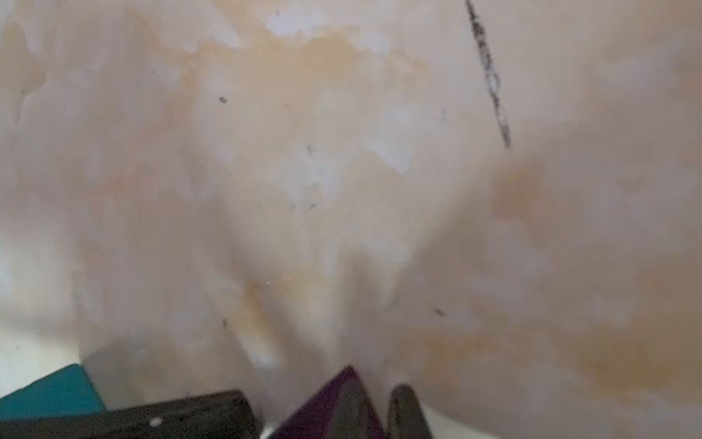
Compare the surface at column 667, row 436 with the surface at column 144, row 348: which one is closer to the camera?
the surface at column 667, row 436
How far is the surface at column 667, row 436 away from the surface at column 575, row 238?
1.2 inches
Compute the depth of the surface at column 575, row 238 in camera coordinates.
3.4 inches
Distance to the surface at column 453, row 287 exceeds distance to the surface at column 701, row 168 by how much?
1.1 inches
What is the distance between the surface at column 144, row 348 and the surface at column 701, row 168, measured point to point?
6.0 inches
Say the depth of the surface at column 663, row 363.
3.3 inches
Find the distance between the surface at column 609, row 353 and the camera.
3.4 inches
